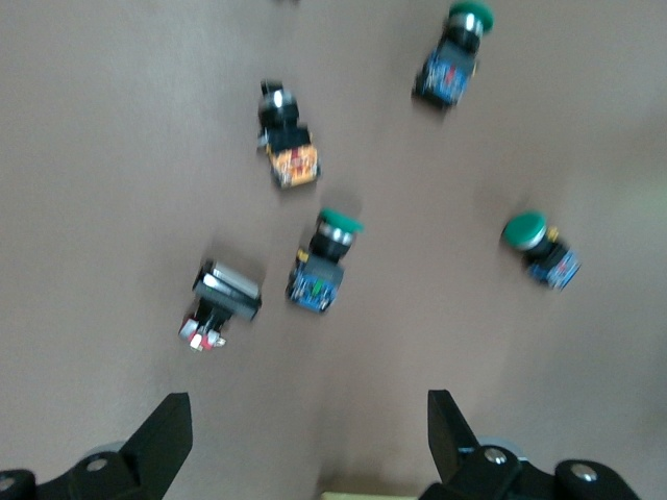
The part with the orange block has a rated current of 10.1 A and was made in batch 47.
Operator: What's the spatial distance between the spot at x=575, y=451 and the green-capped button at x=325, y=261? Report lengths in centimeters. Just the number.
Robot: 39.3
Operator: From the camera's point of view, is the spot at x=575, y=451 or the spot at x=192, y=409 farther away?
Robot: spot at x=575, y=451
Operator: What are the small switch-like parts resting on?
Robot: They are resting on a plain greyish-brown surface.
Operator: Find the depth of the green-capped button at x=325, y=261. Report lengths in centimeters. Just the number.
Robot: 31.7
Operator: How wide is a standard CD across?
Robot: A standard CD is 12 centimetres across.
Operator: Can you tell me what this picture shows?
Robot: It shows several small switch-like parts, some with green caps, scattered on a plain surface, with the black jaws of a gripper at the bottom edge.
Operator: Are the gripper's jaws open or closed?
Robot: The jaws are open, with a wide gap between them.
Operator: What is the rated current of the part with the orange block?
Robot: Its rated current is 10.1 A.
